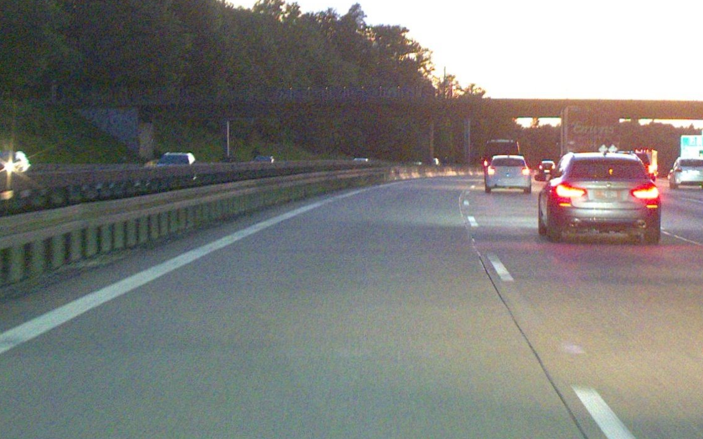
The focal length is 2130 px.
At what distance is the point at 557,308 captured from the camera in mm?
19694

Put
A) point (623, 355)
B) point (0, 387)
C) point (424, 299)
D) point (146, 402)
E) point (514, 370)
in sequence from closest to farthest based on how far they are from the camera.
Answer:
1. point (146, 402)
2. point (0, 387)
3. point (514, 370)
4. point (623, 355)
5. point (424, 299)

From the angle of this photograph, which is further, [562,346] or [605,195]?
[605,195]

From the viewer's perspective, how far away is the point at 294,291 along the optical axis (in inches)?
852

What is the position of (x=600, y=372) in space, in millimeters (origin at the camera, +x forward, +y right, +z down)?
(14165, 1661, 1018)

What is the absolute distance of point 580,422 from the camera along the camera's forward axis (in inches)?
455

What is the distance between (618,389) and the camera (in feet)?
43.6

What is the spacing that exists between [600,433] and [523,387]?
2.17m

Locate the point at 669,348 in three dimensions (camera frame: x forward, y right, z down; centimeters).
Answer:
(1594, 239, 96)

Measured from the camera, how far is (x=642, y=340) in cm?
1662

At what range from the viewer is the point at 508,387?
13.4m

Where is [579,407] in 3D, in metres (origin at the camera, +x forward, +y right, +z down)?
(12.31, 1.32, 1.08)

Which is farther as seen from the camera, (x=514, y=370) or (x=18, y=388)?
(x=514, y=370)

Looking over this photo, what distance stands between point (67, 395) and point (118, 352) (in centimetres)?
246

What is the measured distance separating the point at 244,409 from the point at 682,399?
2720 mm

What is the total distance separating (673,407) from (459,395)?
1.31 m

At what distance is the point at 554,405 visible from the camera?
12.5 m

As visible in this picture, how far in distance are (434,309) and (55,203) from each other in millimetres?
7573

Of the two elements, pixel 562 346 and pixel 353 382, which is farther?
pixel 562 346

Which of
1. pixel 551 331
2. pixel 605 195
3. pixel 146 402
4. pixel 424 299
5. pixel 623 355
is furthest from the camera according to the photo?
pixel 605 195

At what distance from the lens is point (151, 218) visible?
33577 mm

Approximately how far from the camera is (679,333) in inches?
679

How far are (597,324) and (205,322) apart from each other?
3338mm
